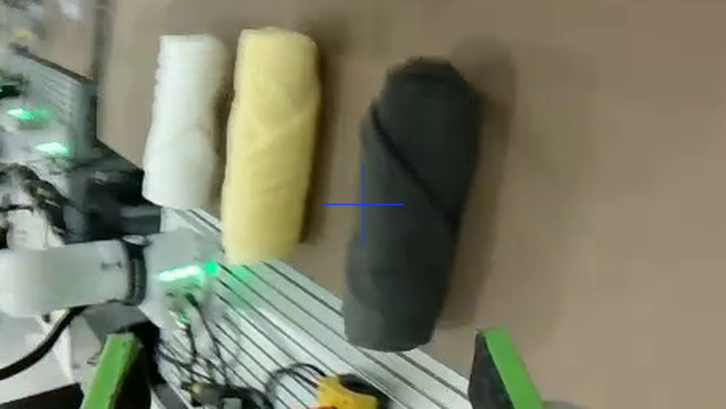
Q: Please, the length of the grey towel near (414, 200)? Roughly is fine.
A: approximately 21 cm
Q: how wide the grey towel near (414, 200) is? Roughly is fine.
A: approximately 8 cm
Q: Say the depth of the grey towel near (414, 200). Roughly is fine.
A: approximately 39 cm
